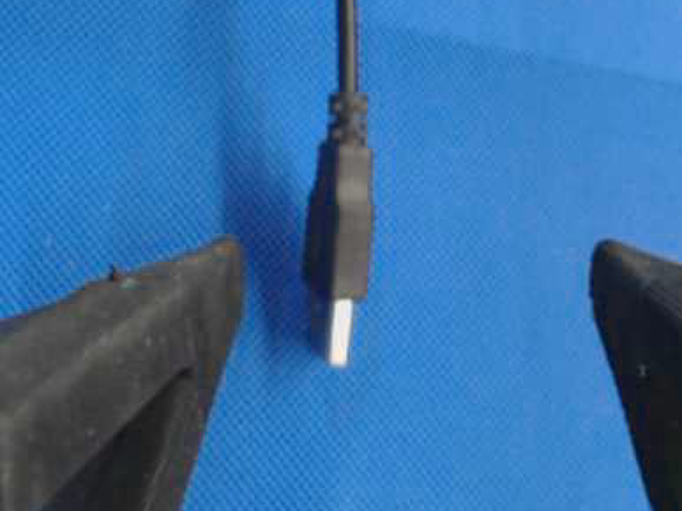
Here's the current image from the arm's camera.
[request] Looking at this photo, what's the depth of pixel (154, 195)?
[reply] 0.206 m
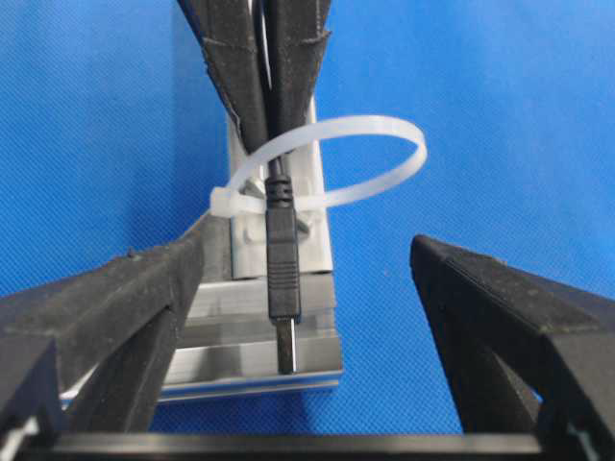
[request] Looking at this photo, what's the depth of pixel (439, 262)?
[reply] 0.121 m
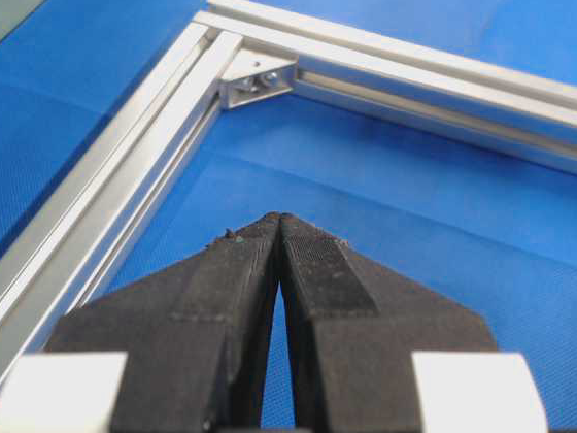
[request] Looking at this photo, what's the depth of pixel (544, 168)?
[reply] 0.307 m
